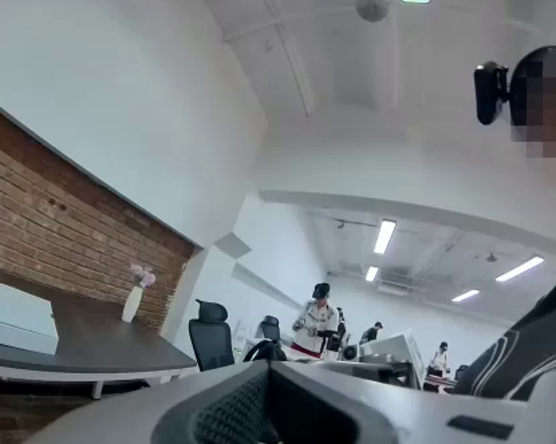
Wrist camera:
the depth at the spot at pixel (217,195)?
183.2 centimeters
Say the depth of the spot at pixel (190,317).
152.0 centimeters
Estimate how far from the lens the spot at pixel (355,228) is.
396.0 centimeters
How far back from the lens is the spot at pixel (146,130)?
117.6 centimeters
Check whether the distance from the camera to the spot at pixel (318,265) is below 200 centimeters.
No
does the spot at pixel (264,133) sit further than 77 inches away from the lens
Yes
